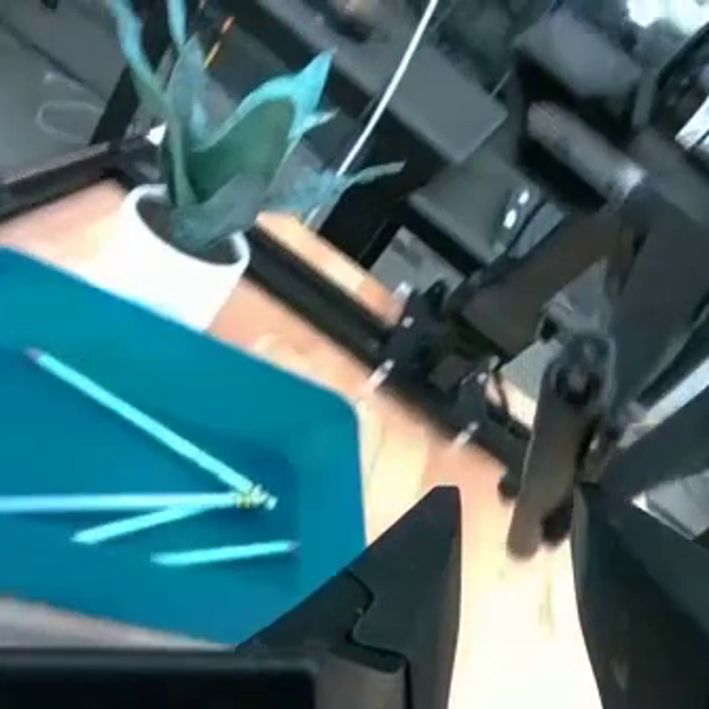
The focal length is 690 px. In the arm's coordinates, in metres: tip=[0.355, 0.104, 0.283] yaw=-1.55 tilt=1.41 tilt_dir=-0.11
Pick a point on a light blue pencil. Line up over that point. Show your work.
Light blue pencil: at (276, 549)
Where the gripper would land: below the image
Offset right in the image ≈ 0.061 m
Offset up in the image ≈ 0.250 m
Image right, in the arm's axes = (cos(yaw), sin(yaw)) = (cos(-1.55), sin(-1.55)) = (0.021, -1.000)
Image up, in the arm's axes = (-sin(yaw), cos(yaw)) = (1.000, 0.021)
Move = offset right * image right + offset up * image up = 0.061 * (0.021, -1.000) + 0.250 * (1.000, 0.021) = (0.251, -0.056) m
New position = tip + move = (0.355, 0.104) + (0.251, -0.056) = (0.606, 0.048) m
Distance to move = sqrt(0.251^2 + (-0.056)^2) = 0.257 m
Lined up before the move (within 0.02 m)? 0.257 >= 0.02, so no
